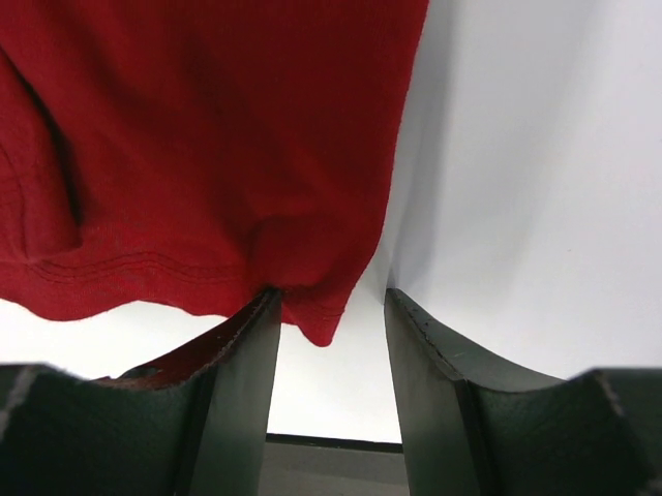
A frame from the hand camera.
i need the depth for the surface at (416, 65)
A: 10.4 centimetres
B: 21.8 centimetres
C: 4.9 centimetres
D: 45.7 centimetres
A
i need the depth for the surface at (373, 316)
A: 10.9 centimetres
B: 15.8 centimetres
B
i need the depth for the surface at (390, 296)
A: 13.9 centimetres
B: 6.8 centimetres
A
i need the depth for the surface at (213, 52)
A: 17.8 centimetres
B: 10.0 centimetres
B
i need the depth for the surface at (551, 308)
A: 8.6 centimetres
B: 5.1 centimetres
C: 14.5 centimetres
C
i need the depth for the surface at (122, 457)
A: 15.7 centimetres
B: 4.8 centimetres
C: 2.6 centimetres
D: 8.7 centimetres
B
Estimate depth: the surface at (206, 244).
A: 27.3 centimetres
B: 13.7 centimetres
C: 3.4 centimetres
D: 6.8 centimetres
B
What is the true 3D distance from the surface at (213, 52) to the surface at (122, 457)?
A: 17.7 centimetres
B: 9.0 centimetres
B
